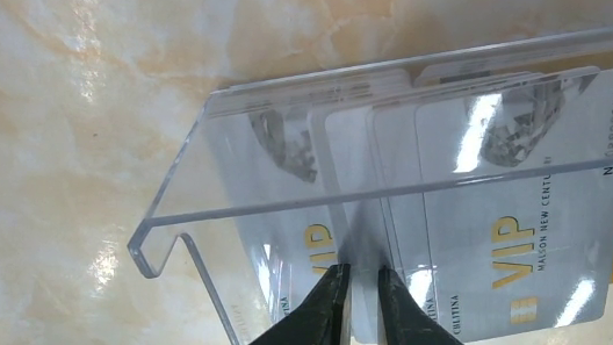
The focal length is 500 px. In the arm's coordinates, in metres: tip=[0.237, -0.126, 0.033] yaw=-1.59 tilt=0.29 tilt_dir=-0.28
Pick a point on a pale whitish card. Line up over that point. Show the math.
Pale whitish card: at (520, 234)
Going straight down, the gripper lands at: (360, 282)
Gap right in the picture ≈ 0.045 m
Gap up in the picture ≈ 0.019 m
Picture right, in the arm's axes = (cos(yaw), sin(yaw)) = (cos(-1.59), sin(-1.59)) = (-0.019, -1.000)
Picture up, in the arm's axes = (-sin(yaw), cos(yaw)) = (1.000, -0.019)
Move = gap right × picture right + gap up × picture up = 0.045 × (-0.019, -1.000) + 0.019 × (1.000, -0.019) = (0.018, -0.045) m
New position = tip + move = (0.237, -0.126) + (0.018, -0.045) = (0.255, -0.171) m
Length of the move = √(0.018² + (-0.045)²) = 0.048 m
Already lined up (within 0.02 m)? 0.048 ≥ 0.02, so no
